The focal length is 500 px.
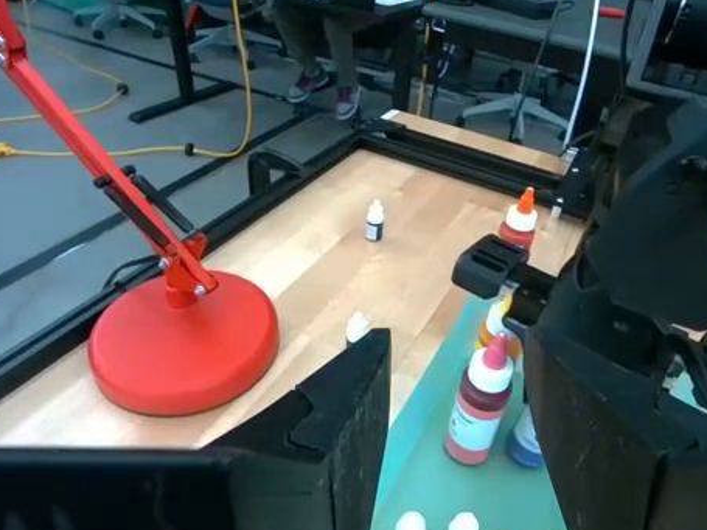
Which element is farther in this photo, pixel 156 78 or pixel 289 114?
pixel 156 78

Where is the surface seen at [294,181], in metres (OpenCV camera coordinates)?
(-0.075, -0.109, 0.664)

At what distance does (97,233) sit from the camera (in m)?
2.06

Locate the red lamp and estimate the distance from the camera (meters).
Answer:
(184,344), 0.416 meters

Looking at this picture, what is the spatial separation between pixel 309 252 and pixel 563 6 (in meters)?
0.83

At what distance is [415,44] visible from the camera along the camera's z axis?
7.349 ft

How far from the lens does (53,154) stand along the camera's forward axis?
2.56 metres

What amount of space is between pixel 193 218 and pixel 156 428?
1.89 meters

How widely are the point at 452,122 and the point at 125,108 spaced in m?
1.95

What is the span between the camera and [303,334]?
0.47 meters

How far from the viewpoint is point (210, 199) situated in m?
2.31

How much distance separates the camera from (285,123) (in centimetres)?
300.3

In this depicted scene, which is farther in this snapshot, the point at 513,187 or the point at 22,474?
the point at 513,187

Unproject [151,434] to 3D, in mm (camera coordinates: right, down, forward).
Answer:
(-146, 124, 382)

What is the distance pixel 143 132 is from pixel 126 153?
0.869 ft

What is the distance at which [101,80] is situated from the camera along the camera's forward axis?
11.284ft

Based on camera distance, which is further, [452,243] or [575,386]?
[452,243]

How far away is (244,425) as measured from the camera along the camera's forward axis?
6.6cm
